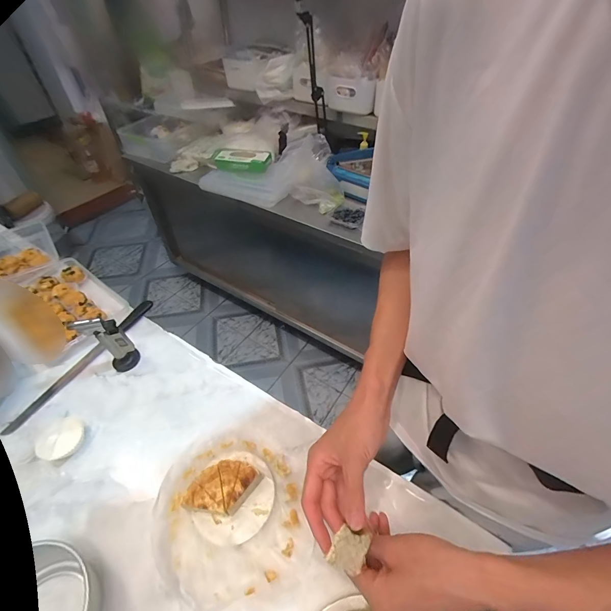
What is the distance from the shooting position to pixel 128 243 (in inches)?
83.52

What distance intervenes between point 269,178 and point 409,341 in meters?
0.93

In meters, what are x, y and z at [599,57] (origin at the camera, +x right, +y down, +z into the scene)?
(0.136, -0.115, 0.146)

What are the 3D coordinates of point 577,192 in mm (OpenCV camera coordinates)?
(147, -61, 170)

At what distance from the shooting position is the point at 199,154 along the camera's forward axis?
137.0cm

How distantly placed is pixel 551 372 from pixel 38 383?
2.749ft

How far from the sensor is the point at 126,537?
0.48m

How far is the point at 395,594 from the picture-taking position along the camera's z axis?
0.964ft

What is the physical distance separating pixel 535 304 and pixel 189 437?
58.5 cm

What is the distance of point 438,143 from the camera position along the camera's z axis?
0.793 ft

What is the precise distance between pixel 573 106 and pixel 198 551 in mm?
634

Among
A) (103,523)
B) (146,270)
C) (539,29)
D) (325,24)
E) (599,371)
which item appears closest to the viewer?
(539,29)

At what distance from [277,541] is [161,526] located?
180 mm

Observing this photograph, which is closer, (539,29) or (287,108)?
(539,29)

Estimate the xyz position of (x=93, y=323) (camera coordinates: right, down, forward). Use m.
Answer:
(-0.396, 0.034, 0.589)

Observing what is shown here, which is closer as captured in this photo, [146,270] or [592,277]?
[592,277]

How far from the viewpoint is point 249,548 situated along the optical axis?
18.62 inches

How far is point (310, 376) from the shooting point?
5.151 ft

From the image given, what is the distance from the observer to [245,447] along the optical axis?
56.6 cm

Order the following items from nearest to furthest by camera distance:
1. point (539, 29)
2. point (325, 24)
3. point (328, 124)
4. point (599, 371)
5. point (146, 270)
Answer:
point (539, 29)
point (599, 371)
point (325, 24)
point (328, 124)
point (146, 270)

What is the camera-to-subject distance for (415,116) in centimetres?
25.2

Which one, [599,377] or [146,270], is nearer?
[599,377]

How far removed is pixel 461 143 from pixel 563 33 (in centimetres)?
7.2
